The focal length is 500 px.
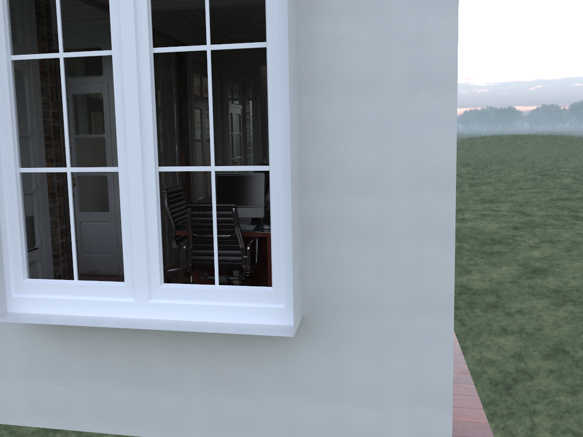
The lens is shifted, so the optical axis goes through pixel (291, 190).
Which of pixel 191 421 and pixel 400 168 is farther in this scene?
pixel 191 421

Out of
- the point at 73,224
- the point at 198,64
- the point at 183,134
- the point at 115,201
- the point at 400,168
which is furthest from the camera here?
the point at 198,64

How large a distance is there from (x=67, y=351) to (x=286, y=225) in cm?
142

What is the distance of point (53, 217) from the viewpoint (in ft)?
13.3

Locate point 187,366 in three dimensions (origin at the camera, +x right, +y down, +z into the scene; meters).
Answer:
(-0.53, 0.90, 2.57)

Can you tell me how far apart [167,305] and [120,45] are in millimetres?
1232

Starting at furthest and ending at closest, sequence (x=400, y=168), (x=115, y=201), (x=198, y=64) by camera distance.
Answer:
1. (x=198, y=64)
2. (x=115, y=201)
3. (x=400, y=168)

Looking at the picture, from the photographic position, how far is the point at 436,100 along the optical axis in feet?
7.29

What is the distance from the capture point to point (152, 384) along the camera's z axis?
2615 mm

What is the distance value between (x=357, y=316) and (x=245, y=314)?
53 cm

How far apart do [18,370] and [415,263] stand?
2201mm

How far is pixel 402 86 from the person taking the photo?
224 centimetres

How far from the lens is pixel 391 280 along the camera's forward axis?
7.68 ft

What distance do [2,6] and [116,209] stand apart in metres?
3.50

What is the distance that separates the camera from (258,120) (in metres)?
7.95

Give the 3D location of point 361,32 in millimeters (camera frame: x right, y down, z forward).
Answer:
(311, -703, 2247)

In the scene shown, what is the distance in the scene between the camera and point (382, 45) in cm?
224

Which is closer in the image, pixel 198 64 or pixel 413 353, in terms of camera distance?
pixel 413 353

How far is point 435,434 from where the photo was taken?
2.38 metres

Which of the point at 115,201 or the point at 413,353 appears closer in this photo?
the point at 413,353

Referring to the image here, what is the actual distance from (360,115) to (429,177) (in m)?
0.42

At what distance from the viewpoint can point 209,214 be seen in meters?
4.14

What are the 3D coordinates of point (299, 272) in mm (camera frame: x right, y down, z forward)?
(38, 380, 2334)
